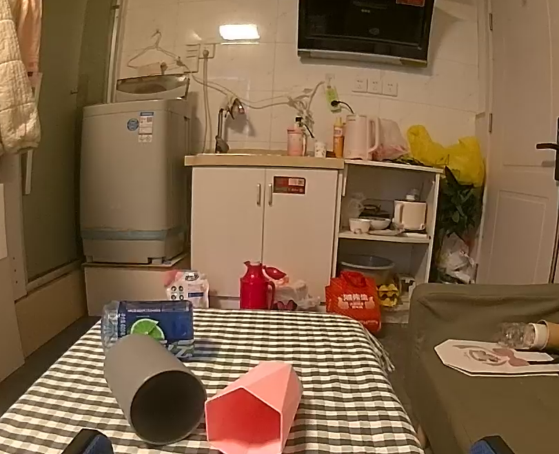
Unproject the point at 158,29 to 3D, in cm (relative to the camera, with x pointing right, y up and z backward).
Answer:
(-73.4, 124.9, -236.8)

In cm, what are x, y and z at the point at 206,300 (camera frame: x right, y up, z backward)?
(-34.8, -34.0, -197.6)

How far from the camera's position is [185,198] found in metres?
2.186

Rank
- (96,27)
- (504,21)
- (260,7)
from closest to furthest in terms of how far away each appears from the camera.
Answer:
(504,21) → (96,27) → (260,7)

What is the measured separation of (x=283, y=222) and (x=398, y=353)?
80.7 centimetres

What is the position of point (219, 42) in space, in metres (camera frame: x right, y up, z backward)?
(-0.354, 1.115, -2.356)

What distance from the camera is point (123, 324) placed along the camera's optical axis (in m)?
0.452

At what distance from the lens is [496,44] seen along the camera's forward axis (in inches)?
78.94

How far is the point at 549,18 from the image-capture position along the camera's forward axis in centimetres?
140.5

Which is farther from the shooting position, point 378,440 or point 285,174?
point 285,174

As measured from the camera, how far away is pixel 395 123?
216.1cm

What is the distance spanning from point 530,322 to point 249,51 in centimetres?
204.4

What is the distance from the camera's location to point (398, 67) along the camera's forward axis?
229.5cm

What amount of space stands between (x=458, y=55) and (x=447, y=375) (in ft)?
6.748

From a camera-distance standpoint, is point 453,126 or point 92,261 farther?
point 453,126

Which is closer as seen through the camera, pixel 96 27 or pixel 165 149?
pixel 165 149

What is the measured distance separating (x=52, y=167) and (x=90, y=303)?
0.737 meters

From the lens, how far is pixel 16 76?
41.14 inches

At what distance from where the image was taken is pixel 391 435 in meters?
0.335

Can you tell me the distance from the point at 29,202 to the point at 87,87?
2.679 ft

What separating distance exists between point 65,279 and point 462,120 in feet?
7.577

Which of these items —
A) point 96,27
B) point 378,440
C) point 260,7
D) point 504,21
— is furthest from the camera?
point 260,7

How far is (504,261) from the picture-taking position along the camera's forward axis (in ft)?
6.078
